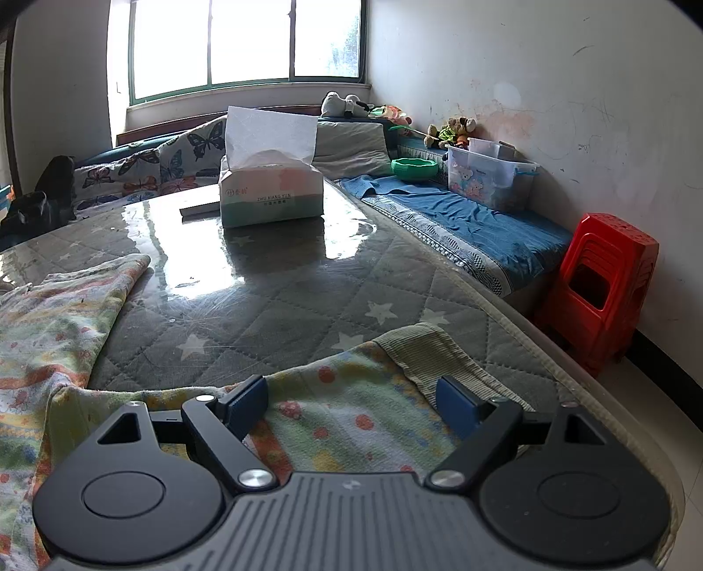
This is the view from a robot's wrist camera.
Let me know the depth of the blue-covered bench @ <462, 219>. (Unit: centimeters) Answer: 122.6cm
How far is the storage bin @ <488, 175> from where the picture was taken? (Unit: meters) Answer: 1.312m
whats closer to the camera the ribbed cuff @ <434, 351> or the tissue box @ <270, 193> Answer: the ribbed cuff
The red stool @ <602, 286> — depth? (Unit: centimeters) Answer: 88.1cm
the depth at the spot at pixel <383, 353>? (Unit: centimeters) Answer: 17.8cm
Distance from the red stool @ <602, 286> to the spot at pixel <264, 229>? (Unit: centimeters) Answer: 110.6cm
